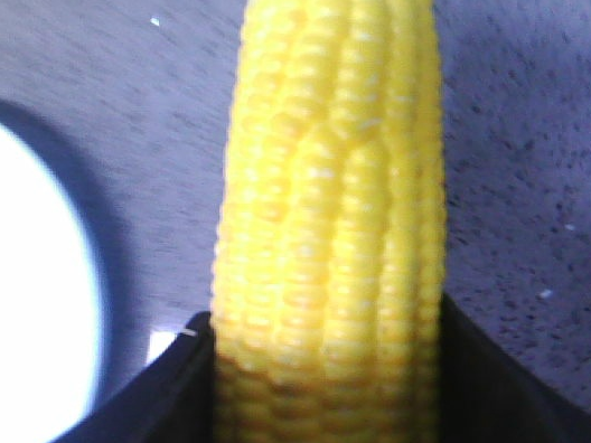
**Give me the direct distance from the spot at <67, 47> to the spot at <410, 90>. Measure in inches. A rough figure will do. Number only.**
8

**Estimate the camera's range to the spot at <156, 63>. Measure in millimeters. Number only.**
234

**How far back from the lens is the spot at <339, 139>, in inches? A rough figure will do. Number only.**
4

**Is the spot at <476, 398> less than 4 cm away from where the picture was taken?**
no

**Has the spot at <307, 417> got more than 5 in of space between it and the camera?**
no

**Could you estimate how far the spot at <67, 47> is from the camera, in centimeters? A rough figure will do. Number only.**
24

